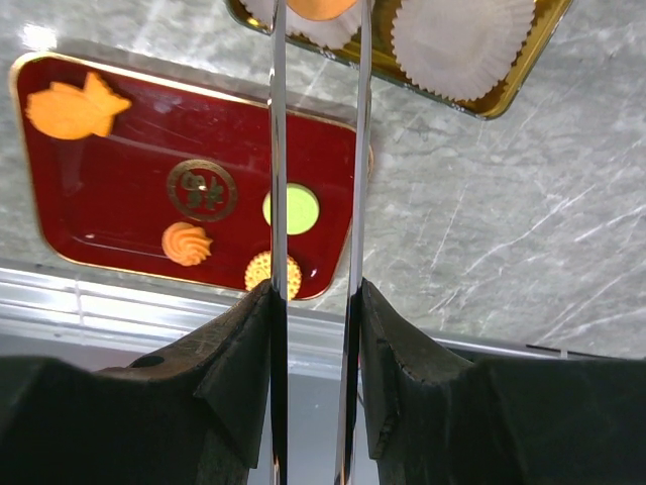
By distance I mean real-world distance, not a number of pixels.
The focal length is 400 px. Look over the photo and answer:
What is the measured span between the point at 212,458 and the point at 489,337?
1.368ft

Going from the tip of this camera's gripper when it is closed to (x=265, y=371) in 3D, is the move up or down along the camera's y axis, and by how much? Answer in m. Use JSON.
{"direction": "down", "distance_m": 0.022}

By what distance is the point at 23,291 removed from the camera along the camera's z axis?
37.0cm

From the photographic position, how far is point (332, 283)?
0.378m

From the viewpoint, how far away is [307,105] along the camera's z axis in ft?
0.924

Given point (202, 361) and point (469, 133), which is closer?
point (202, 361)

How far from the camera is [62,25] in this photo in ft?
0.809

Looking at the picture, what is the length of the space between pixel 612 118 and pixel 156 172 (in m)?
0.348

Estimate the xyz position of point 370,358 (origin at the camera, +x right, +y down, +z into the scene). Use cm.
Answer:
(1.0, 2.9, 9.7)

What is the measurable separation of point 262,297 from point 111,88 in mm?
222

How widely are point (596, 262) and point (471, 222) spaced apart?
5.54 inches

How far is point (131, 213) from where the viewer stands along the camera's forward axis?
324 millimetres

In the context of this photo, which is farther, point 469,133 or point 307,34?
point 469,133

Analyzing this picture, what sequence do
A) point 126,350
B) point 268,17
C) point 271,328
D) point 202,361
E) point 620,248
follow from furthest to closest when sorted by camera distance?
point 126,350, point 620,248, point 268,17, point 271,328, point 202,361

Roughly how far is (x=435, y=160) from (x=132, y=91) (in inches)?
8.80

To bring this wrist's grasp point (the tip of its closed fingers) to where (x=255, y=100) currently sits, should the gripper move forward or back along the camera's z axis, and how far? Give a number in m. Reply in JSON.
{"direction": "forward", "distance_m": 0.128}

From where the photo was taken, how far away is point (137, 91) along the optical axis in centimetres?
26.7

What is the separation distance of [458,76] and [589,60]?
9.5 centimetres

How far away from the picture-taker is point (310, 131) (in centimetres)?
28.9

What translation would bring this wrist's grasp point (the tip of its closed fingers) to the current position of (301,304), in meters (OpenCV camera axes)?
(-0.024, 0.045, 0.244)

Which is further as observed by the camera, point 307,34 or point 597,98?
point 597,98

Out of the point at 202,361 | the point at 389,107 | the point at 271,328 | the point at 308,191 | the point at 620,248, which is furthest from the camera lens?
the point at 620,248

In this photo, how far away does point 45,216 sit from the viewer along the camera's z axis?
30.8 cm

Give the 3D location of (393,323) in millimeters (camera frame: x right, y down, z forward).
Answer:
(16, 21, 100)

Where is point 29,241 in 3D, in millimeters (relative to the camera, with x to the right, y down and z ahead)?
(-260, 1, 340)

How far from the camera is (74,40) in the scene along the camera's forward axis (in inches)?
9.91

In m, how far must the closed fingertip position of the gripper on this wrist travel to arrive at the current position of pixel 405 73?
0.162
